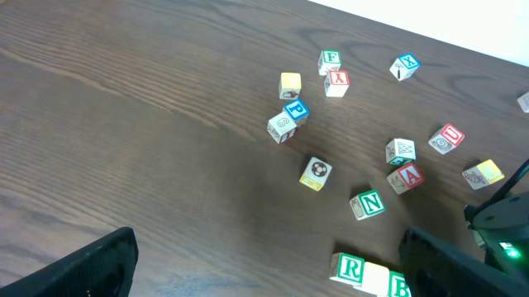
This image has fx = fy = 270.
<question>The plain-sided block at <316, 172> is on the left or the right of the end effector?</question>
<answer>right</answer>
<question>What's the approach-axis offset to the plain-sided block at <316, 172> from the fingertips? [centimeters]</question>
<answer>23.4 centimeters</answer>
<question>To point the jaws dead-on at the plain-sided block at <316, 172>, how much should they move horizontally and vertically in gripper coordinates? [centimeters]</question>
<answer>6.7 centimeters to the right / 11.2 centimeters down</answer>
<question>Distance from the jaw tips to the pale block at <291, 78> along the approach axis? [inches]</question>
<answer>14.0 inches</answer>
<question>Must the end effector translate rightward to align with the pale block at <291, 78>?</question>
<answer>yep</answer>
